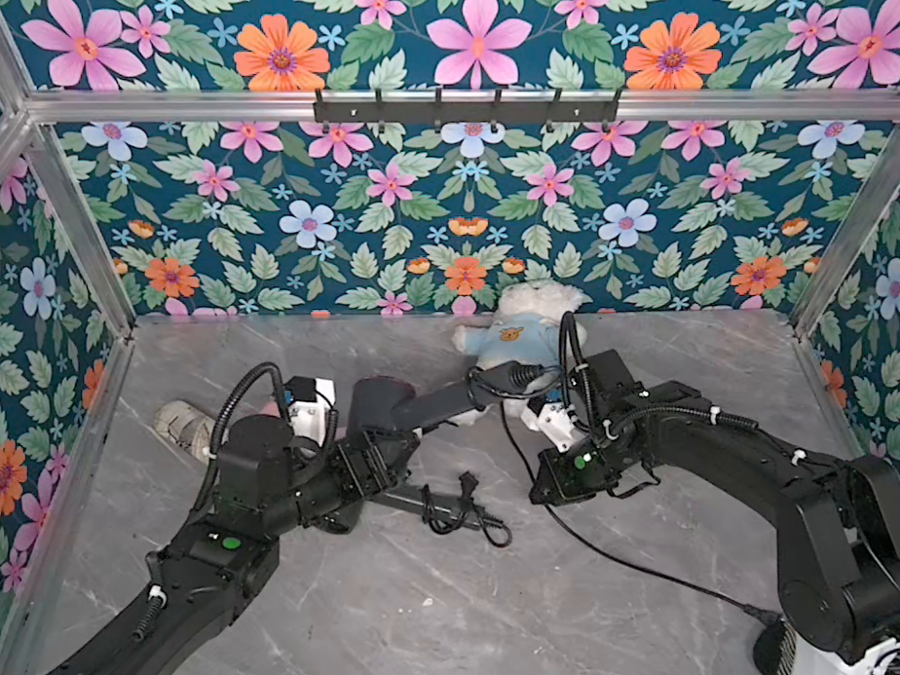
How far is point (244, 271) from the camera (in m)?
1.187
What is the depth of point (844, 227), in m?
1.109
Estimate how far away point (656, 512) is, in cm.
99.4
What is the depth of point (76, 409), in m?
1.141
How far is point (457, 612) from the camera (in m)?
0.908
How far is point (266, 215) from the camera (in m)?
1.108
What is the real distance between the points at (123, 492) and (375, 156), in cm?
60.2
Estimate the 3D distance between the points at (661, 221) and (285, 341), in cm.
63.4
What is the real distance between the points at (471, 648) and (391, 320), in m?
0.582
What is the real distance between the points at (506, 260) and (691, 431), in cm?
59.4
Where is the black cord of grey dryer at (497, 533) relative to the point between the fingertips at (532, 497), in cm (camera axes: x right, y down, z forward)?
-4.5, 5.1, 1.8
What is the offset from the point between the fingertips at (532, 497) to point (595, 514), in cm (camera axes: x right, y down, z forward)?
9.5, 3.2, 4.8
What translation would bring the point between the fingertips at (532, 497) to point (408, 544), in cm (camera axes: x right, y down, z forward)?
-16.4, 6.8, 2.1
